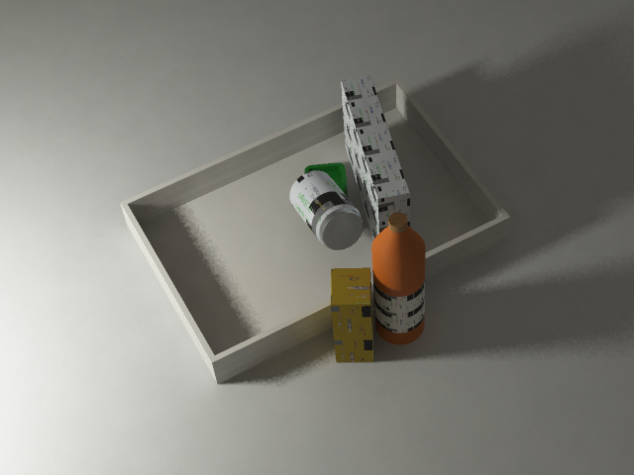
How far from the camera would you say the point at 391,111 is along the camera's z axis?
8.397 feet

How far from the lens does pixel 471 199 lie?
2.408 meters

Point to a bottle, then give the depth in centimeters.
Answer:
[398,281], 208.0 centimeters

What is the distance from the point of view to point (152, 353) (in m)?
2.264

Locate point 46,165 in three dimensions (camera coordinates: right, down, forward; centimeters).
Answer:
(-54.0, -14.3, 253.7)

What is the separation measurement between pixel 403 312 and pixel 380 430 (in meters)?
0.204

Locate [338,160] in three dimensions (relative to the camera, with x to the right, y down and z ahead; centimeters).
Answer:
(4.2, -15.0, 249.3)

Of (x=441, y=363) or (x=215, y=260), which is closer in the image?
(x=441, y=363)

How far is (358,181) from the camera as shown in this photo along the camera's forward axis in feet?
7.937

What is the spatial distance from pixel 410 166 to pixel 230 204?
35.7cm

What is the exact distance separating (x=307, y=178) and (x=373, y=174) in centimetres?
16.5

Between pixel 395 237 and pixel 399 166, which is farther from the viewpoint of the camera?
pixel 399 166

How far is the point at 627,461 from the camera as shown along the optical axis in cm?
208.5

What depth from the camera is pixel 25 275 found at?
2.382 m

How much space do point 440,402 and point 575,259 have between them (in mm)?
387

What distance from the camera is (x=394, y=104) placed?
8.377 feet

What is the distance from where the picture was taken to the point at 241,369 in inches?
87.48
